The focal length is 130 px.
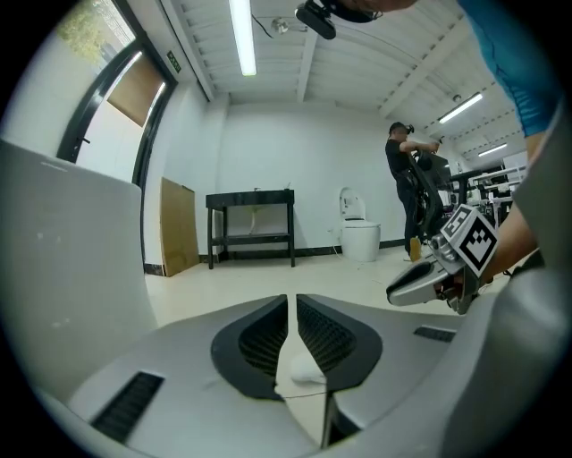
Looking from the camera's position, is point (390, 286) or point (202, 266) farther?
point (202, 266)

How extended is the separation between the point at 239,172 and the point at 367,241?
194.3cm

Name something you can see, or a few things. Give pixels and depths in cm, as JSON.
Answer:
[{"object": "black table", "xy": [252, 224], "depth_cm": 170.5}]

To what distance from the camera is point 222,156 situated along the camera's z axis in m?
1.861

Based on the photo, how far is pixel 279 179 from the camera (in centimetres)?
192.4

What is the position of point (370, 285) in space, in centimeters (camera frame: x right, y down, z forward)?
(57.8, 42.9, 81.7)

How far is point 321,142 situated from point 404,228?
2.160 meters

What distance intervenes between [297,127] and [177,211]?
2.130 meters

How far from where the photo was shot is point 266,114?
6.304 ft

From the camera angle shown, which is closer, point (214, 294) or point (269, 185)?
point (214, 294)

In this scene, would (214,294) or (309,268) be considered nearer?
(214,294)

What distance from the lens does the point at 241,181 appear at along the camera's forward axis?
1887 mm

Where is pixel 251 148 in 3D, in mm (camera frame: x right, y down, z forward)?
(-569, -1195, 1894)

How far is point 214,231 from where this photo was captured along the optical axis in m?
1.658

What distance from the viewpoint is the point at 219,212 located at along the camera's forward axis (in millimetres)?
1799

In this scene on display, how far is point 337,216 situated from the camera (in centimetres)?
193.6

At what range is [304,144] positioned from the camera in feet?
6.387

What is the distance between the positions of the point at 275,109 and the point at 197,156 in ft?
5.034
